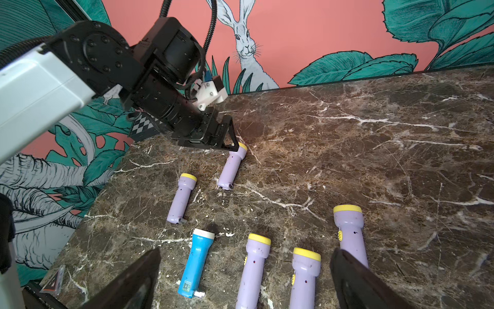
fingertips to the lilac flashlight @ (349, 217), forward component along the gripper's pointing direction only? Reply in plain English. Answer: Only counting the approach direction, the lilac flashlight @ (349, 217) is forward of the fingertip plane by 0.164 m.
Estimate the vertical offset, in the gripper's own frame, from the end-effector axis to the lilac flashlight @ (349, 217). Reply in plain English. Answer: In the gripper's frame, the vertical correction needed to align with the lilac flashlight @ (349, 217) is 0.129 m down.
